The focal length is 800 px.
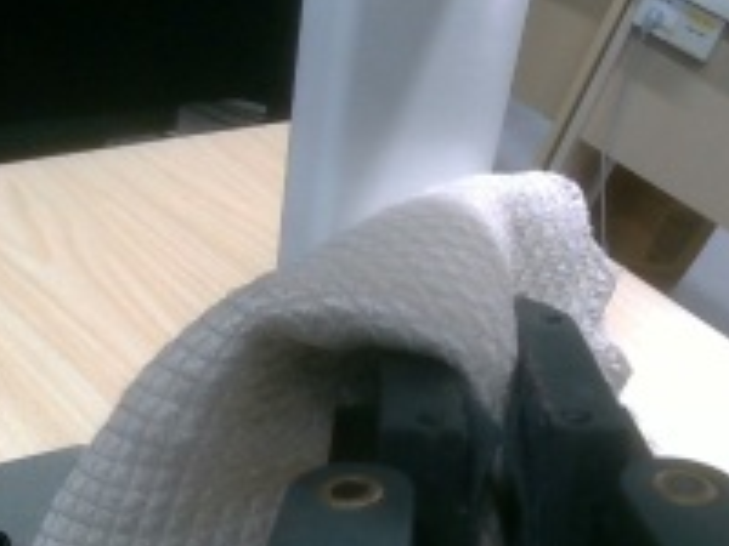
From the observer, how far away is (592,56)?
168.6cm

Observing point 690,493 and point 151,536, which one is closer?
point 690,493

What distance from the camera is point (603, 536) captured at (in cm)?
7.1

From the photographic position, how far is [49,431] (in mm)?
306

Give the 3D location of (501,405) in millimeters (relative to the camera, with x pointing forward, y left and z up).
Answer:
(86, -15, -15)

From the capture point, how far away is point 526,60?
180.7 cm

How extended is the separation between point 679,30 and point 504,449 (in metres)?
1.69

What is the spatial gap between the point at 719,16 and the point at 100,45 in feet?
3.80

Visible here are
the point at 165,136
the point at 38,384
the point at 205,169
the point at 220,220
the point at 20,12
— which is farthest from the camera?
the point at 165,136

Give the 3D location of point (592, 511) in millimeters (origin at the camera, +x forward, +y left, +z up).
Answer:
(73, -21, -22)

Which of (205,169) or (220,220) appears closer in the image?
(220,220)

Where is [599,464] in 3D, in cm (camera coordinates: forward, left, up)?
(7.2, -2.2, -1.8)

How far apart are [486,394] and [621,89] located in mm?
1757

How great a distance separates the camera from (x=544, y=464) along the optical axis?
73 mm

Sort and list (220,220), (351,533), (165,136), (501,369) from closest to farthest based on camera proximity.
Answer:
1. (351,533)
2. (501,369)
3. (220,220)
4. (165,136)

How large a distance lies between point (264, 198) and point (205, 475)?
0.41 metres

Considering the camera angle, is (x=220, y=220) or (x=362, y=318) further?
(x=220, y=220)

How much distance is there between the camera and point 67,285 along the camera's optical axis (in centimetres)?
37.7

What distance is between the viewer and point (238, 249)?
445mm

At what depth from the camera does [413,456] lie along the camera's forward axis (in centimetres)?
7.3

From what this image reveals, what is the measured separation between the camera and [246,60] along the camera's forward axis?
1684 millimetres

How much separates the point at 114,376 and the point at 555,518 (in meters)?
0.29

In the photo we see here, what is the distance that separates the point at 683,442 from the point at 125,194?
0.34 m
